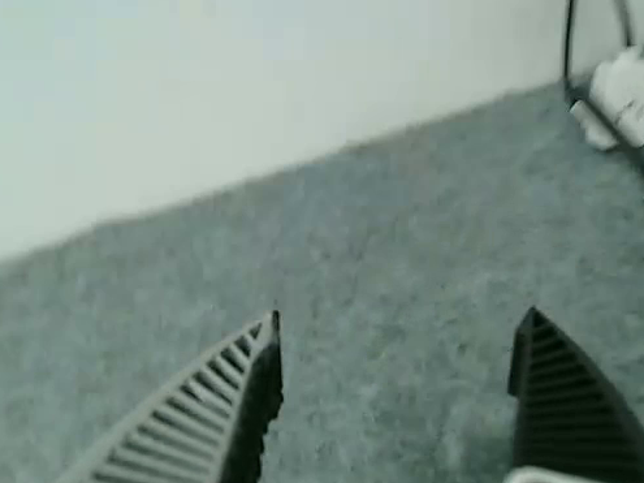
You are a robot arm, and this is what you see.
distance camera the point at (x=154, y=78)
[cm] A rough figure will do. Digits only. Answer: 37
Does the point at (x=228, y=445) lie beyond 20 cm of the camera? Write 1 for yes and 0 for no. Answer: 0
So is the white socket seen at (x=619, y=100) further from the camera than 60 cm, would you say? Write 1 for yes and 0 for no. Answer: 0
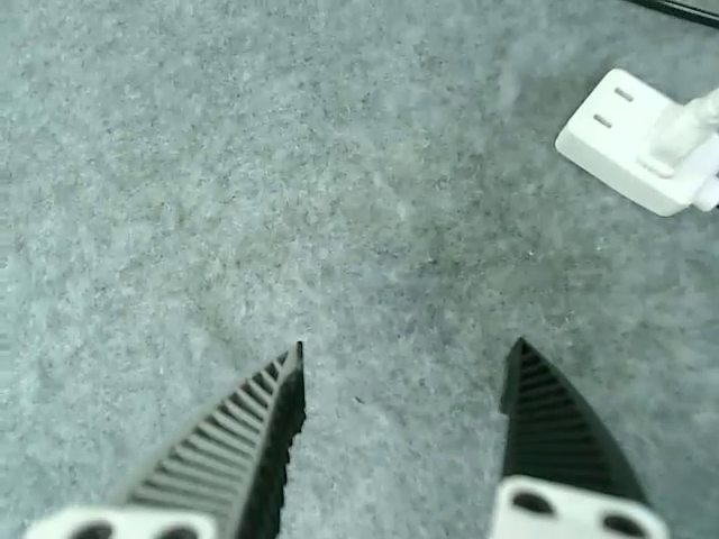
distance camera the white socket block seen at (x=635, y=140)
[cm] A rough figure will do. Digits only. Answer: 17
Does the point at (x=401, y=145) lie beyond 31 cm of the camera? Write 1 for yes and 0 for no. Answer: 0
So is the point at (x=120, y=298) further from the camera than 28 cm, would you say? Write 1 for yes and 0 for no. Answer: 0
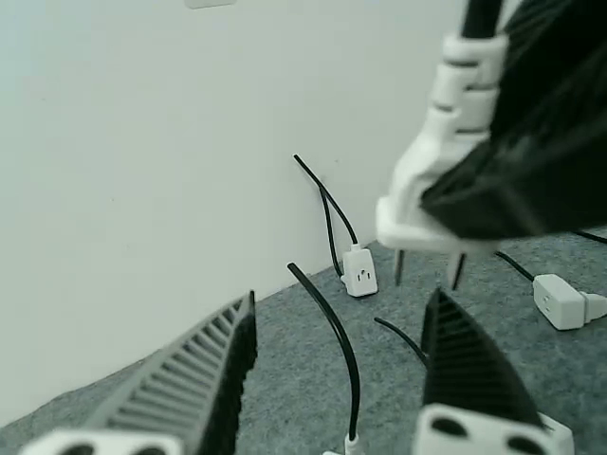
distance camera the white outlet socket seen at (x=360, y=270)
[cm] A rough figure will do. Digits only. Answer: 48
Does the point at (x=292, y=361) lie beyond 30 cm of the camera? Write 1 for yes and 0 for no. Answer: 1
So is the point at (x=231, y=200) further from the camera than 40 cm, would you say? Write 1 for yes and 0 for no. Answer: 1
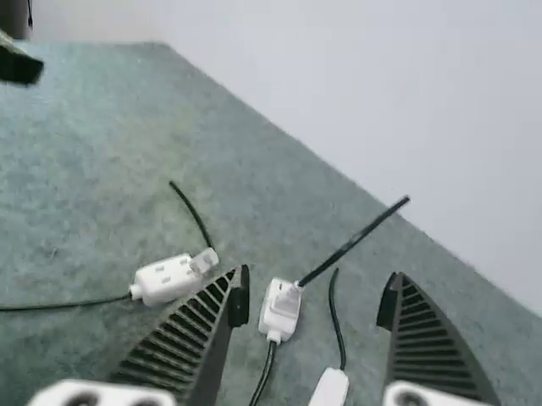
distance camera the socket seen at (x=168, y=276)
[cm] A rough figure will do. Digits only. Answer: 33
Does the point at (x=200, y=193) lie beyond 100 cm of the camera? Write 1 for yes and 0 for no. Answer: 0
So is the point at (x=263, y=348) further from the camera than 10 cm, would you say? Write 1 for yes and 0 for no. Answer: 1
